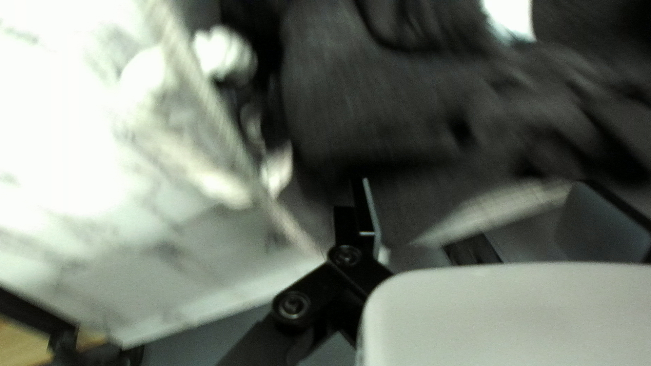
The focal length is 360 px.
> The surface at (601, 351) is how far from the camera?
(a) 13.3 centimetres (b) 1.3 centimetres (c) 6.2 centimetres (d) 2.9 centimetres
(c)
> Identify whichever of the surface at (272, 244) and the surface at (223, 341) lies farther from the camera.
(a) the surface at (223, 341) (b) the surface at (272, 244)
(a)
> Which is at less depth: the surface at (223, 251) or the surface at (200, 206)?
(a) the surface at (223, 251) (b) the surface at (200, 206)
(b)
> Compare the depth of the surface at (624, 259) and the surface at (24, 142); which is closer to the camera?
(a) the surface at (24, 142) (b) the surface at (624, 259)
(b)
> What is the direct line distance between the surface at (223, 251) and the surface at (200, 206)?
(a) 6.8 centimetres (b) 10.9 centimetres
(a)
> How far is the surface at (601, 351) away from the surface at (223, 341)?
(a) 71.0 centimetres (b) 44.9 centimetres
(b)
